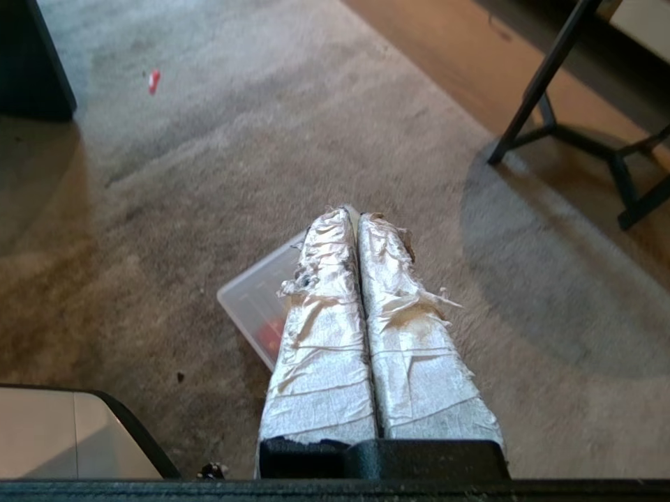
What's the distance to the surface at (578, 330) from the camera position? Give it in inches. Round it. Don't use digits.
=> thirty-one inches
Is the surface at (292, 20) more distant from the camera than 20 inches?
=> yes
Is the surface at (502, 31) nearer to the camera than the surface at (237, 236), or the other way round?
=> the surface at (237, 236)
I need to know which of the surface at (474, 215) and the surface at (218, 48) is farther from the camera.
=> the surface at (218, 48)
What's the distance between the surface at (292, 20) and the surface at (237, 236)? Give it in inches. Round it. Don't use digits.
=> twenty-four inches
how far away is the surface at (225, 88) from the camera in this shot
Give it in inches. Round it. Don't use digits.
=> thirty-nine inches
